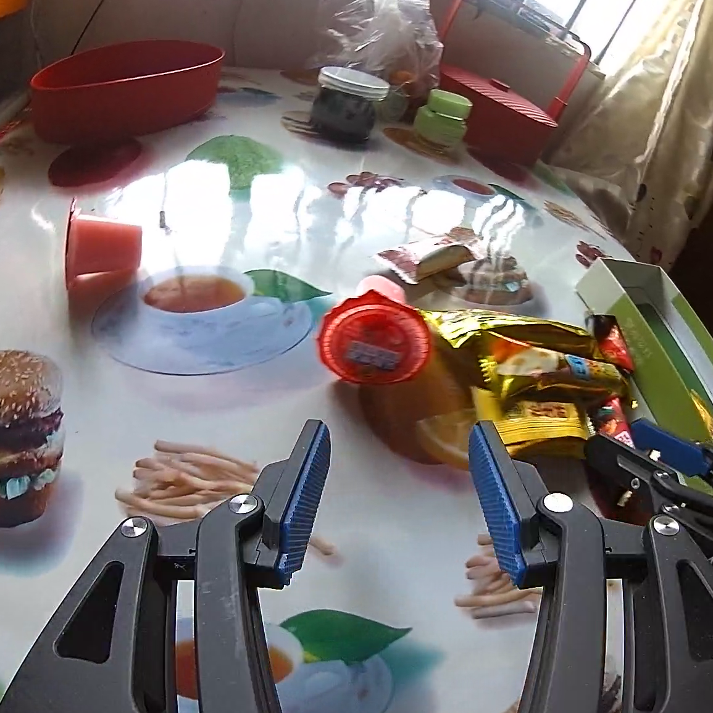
the red-lidded jelly cup width estimate (centimetres)	4.7
the dark jar range from camera (centimetres)	31.4
true distance the red oval bowl at pixel 119,91 to the red-lidded jelly cup at pixel 373,339 (centimetres)	28.5
depth at the red oval bowl (centimetres)	19.0
